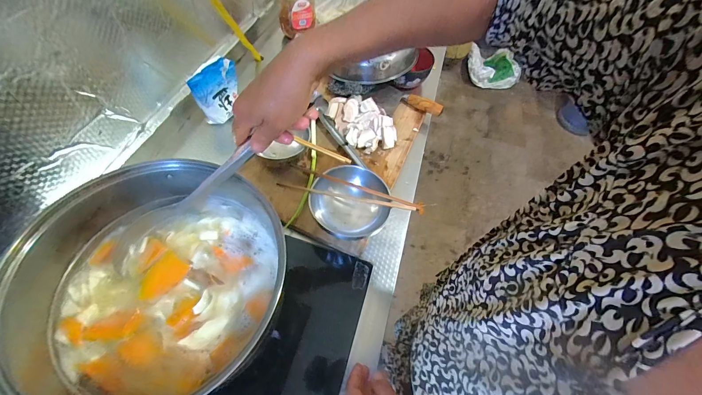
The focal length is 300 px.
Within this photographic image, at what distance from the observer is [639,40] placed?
0.199 m

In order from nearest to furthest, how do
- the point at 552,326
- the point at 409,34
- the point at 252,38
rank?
the point at 552,326
the point at 409,34
the point at 252,38

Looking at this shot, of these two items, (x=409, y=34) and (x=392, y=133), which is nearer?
(x=409, y=34)

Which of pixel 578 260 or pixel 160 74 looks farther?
pixel 160 74

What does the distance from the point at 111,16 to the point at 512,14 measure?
617mm

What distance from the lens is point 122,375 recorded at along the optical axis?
34.5 centimetres

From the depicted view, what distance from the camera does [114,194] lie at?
1.267ft

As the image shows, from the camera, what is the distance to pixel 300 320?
831 mm

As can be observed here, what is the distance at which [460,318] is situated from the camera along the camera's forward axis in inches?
11.53

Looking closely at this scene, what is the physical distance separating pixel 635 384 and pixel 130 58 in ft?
2.568

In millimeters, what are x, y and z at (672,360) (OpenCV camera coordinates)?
(151, 76, 140)

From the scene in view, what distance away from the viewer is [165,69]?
65.2 cm

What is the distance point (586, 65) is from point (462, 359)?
271mm

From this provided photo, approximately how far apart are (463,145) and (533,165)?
0.477 metres

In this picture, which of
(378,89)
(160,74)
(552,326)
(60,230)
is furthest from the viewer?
(378,89)

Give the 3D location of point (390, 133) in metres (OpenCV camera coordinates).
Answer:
(0.094, -0.152, 0.713)

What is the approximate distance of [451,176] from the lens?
1770 mm

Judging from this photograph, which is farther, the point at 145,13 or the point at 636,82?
the point at 145,13

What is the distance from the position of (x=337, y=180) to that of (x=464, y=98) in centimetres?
191.6

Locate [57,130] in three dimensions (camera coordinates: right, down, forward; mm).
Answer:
(-470, -107, 478)

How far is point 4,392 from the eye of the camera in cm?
25.7

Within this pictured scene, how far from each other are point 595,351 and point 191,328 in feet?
1.332

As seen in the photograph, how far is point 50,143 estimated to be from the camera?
0.472 meters
